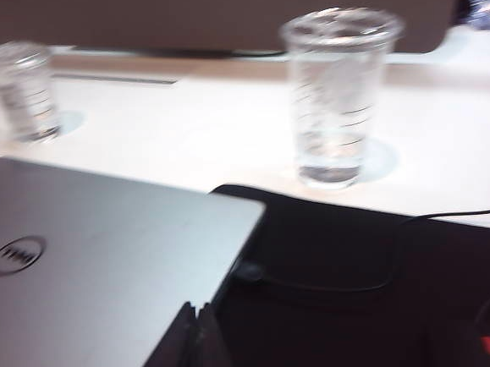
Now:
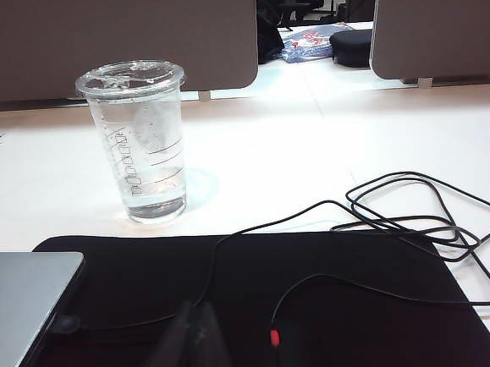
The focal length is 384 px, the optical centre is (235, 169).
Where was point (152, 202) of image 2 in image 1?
[327, 165]
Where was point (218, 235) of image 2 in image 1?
[401, 215]
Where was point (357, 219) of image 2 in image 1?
out of view
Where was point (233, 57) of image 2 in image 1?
[420, 17]
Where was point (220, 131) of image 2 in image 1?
[394, 100]
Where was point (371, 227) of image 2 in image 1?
out of view
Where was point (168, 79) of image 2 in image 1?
[383, 31]
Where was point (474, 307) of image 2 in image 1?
out of view
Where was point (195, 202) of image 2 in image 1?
[369, 174]
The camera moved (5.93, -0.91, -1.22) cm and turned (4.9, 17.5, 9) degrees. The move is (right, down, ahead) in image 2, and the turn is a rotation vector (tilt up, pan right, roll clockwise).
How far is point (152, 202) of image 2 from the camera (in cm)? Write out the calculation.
Match in image 1: (327, 165)
Lens distortion: small
Corrected for the turn = (327, 165) rotated by (-4.9, -17.5, -9) degrees = (209, 193)
Parallax in x = 209 - 152 = 57 px
Pixels from centre = 209 - 235 = -26 px
Depth = (focal length · move right - pixels from centre · move ahead) / parallax = (384 · 5.93 - (-26) · (-1.22)) / 57 = (2277.12 - 31.72) / 57 = 2245.4 / 57 = 39.4 cm
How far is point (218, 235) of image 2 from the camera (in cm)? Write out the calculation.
Match in image 1: (401, 215)
Lens distortion: small
Corrected for the turn = (401, 215) rotated by (-4.9, -17.5, -9) degrees = (283, 228)
Parallax in x = 283 - 218 = 65 px
Pixels from centre = 283 - 235 = 48 px
Depth = (focal length · move right - pixels from centre · move ahead) / parallax = (384 · 5.93 - 48 · (-1.22)) / 65 = (2277.12 - (-58.56)) / 65 = 2335.68 / 65 = 35.9 cm
